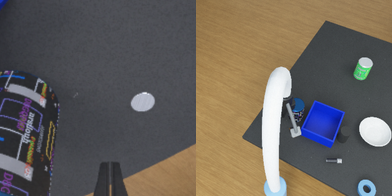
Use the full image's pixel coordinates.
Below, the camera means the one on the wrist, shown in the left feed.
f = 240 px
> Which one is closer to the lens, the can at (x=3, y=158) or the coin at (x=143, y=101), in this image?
the can
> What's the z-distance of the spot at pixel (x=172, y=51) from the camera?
17.8 cm
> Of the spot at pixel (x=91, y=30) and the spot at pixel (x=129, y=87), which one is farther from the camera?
the spot at pixel (x=129, y=87)
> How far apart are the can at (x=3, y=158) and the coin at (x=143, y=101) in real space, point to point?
12.9 cm
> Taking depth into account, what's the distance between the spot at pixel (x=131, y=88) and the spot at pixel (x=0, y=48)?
11.1 cm
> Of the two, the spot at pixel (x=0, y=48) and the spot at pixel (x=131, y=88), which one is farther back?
the spot at pixel (x=131, y=88)
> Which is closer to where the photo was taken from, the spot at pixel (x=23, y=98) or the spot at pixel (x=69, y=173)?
the spot at pixel (x=23, y=98)
